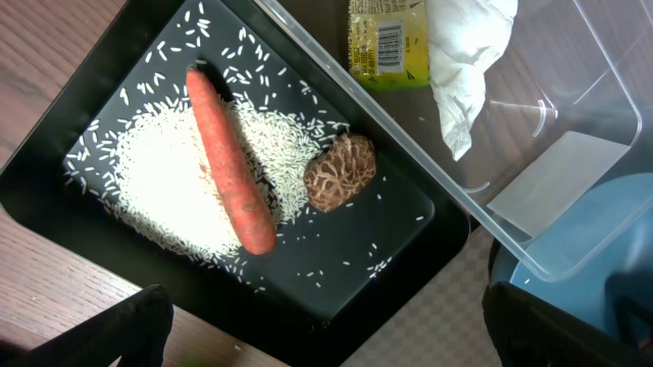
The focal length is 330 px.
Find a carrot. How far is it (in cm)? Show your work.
Pixel: (246, 208)
Edges: (187, 73), (265, 251)
Size in the image = sqrt((265 - 187)**2 + (251 - 73)**2) = 194 px
Actual size ~ 13.1 cm
Depth = focal length * actual size / size in the image = 330 * 13.1 / 194 = 22.3 cm
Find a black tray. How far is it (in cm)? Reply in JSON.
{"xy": [307, 322], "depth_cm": 30.9}
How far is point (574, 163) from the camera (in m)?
0.25
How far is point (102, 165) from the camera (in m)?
0.23
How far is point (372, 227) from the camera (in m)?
0.29
